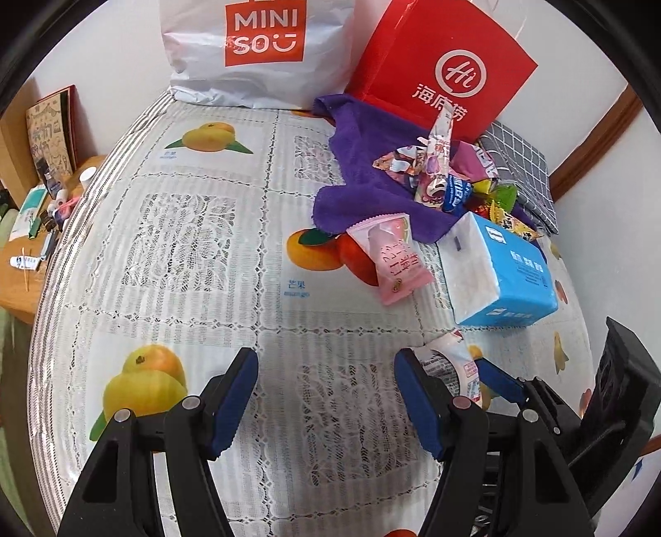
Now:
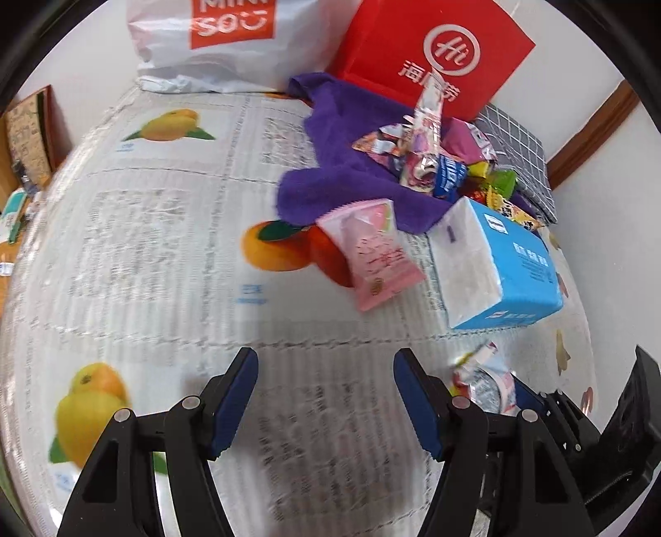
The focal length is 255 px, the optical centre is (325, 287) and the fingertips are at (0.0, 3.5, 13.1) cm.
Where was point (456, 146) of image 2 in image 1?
[463, 166]
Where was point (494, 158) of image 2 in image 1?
[496, 176]
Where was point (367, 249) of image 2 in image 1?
[390, 254]
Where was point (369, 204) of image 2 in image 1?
[390, 217]
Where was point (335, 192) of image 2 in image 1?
[361, 206]
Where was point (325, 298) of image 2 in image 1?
[355, 294]
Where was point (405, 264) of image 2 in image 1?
[419, 268]
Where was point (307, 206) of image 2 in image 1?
[339, 217]
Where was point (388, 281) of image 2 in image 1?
[406, 282]
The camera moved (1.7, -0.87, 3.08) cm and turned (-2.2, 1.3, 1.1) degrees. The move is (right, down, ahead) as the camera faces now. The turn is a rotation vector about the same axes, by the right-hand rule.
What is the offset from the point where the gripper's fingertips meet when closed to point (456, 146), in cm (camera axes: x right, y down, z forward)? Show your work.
Match in image 1: (463, 166)
Lens distortion: too large to triangulate
Depth ≈ 19.6 cm
Right of the camera ≈ 12.8 cm
Down from the camera ≈ -13.7 cm
From the fingertips = (right, down, depth) - fingertips = (12.8, -13.7, 19.6) - (0.0, 3.5, 13.1) = (12.8, -17.2, 6.5) cm
Would closing now pinch that exact spot? no
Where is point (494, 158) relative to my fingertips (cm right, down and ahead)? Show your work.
Match in image 1: (496, 176)
Lens distortion: too large to triangulate
Depth ≈ 19.1 cm
Right of the camera ≈ 17.2 cm
Down from the camera ≈ -13.2 cm
From the fingertips = (right, down, depth) - fingertips = (17.2, -13.2, 19.1) - (0.0, 3.5, 13.1) = (17.2, -16.7, 6.0) cm
Would closing now pinch that exact spot? no
